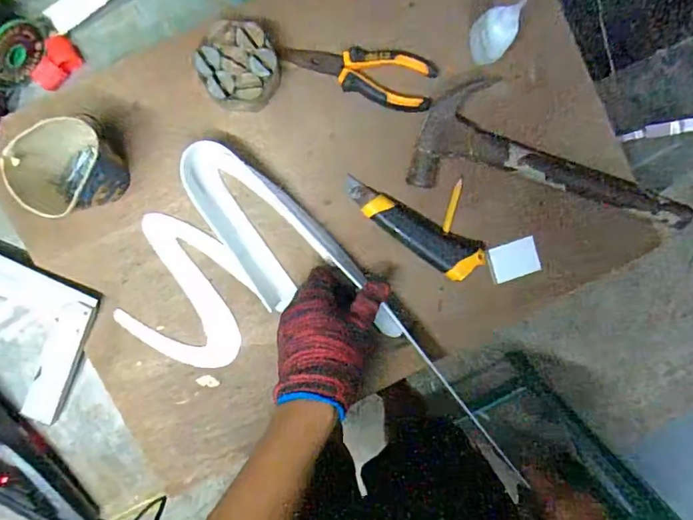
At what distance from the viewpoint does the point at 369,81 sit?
1.600ft

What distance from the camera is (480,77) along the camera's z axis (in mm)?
484

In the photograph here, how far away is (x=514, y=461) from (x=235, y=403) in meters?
0.303

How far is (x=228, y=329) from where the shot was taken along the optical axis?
511mm

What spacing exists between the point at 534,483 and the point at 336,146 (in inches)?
15.87

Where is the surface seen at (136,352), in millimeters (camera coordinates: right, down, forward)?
(-216, 95, 502)

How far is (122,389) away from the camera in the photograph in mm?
506

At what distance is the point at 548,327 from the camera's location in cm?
53.2

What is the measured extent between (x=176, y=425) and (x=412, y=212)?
333mm

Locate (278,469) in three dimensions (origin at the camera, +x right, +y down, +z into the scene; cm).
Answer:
(-5.0, 15.3, 35.7)

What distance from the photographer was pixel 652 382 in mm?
1400

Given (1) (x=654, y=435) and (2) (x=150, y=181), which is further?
(1) (x=654, y=435)

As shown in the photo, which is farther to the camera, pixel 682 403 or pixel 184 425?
pixel 682 403

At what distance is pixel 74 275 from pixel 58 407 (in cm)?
14.4

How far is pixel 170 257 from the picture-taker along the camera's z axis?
498 millimetres

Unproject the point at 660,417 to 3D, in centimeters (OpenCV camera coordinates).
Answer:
(91.8, 45.9, 142.7)

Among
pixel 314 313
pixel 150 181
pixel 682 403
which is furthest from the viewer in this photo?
pixel 682 403

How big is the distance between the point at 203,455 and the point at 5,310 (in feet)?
0.837

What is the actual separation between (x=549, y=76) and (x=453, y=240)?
19.4cm

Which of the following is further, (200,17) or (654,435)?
(654,435)

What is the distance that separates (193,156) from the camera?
1.551ft

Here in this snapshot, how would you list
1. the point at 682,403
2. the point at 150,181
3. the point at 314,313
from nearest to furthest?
the point at 314,313 → the point at 150,181 → the point at 682,403

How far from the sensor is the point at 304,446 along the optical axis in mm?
368
